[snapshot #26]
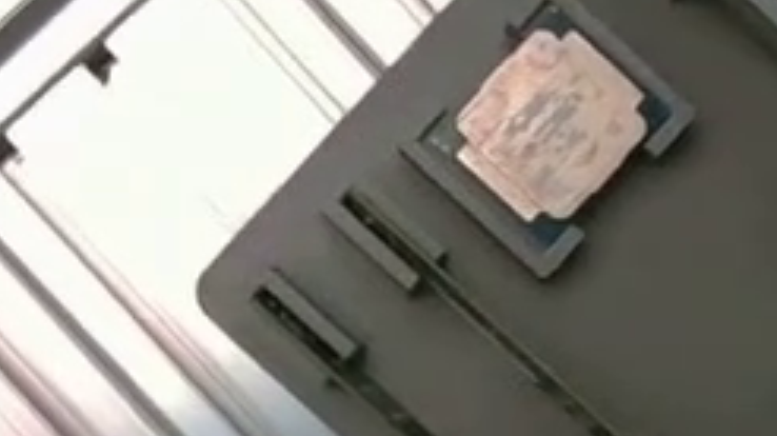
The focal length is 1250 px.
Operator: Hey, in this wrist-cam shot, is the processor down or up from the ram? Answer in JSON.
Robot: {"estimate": "up"}
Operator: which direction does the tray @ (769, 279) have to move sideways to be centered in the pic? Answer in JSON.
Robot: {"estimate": "left"}
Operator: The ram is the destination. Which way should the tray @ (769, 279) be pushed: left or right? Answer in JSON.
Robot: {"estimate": "left"}
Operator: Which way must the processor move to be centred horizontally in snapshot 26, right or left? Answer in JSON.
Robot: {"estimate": "left"}
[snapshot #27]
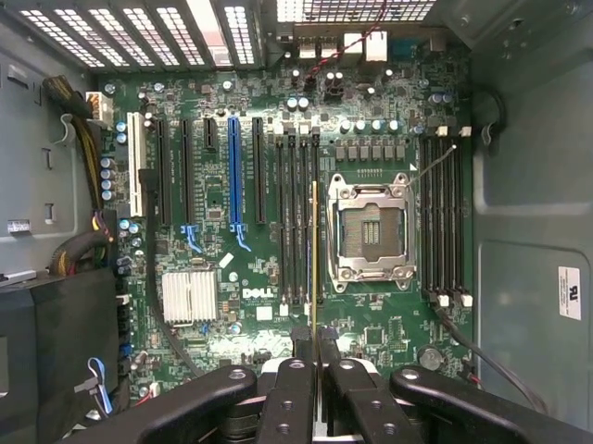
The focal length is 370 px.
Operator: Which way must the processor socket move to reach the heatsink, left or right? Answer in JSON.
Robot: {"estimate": "left"}
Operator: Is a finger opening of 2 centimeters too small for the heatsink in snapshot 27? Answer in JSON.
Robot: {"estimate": true}
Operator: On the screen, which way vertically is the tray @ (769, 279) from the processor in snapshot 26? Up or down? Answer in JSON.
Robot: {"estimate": "down"}
